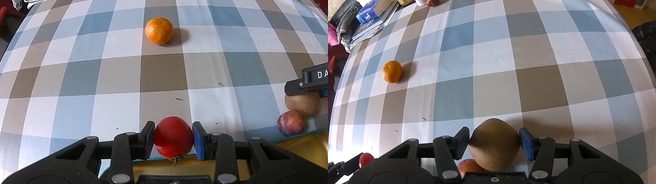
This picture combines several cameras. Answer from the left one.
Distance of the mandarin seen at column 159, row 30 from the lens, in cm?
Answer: About 25 centimeters.
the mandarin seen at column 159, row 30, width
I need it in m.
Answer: About 0.04 meters.
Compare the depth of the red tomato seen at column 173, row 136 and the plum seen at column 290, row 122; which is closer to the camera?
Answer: The red tomato.
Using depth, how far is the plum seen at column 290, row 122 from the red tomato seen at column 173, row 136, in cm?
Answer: About 15 centimeters.
